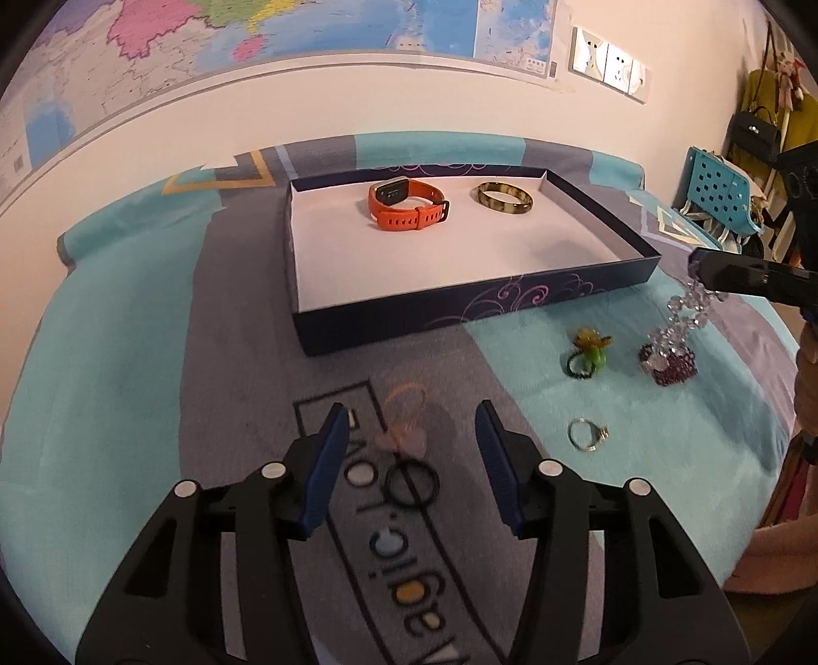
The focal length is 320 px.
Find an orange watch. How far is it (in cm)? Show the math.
Pixel: (396, 190)
Opposite edges: (368, 205), (448, 201)
Size in the image = √((448 - 368)² + (205 - 201)²) = 80 px
Actual size ≈ 6.5 cm
Depth = focal length × actual size / size in the image = 320 × 6.5 / 80 = 26.0 cm
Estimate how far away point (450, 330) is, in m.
0.178
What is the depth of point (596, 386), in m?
0.155
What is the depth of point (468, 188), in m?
0.306
